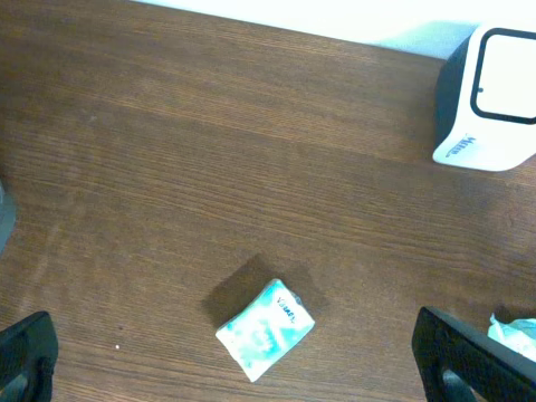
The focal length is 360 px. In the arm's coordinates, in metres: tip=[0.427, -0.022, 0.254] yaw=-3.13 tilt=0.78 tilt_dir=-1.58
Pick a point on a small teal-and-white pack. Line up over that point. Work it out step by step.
Small teal-and-white pack: pixel (267, 328)
Where the gripper would land: (229, 325)
Offset right in the image ≈ 0.033 m
Offset up in the image ≈ -0.002 m
Image right, in the arm's axes = (cos(yaw), sin(yaw)) = (cos(-3.13), sin(-3.13)) = (-1.000, -0.012)
Image up, in the arm's axes = (-sin(yaw), cos(yaw)) = (0.012, -1.000)
Move = offset right · image right + offset up · image up = 0.033 · (-1.000, -0.012) + (-0.002) · (0.012, -1.000) = (-0.033, 0.002) m
Goal = tip + move = (0.427, -0.022) + (-0.033, 0.002) = (0.394, -0.020) m
Distance to move = √((-0.033)² + 0.002²) = 0.033 m
Lined up to begin with (within 0.02 m)? 0.033 ≥ 0.02, so no
